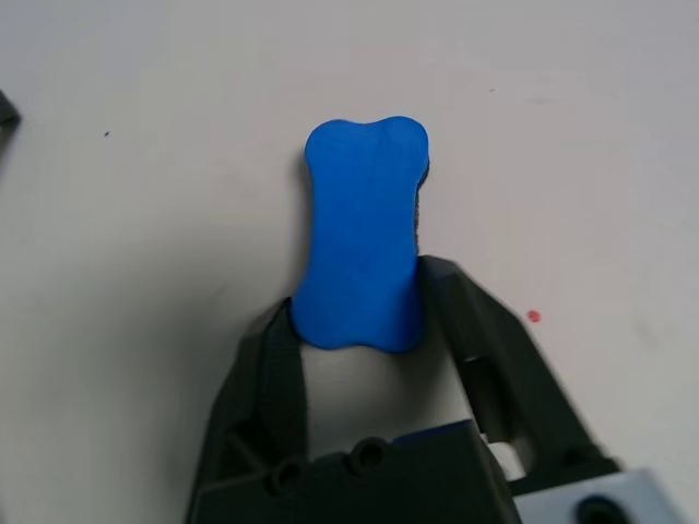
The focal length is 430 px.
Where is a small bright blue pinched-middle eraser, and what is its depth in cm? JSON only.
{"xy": [364, 236], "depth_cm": 13.3}
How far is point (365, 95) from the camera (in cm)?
17.0
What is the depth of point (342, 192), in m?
0.136
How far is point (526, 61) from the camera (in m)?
0.172
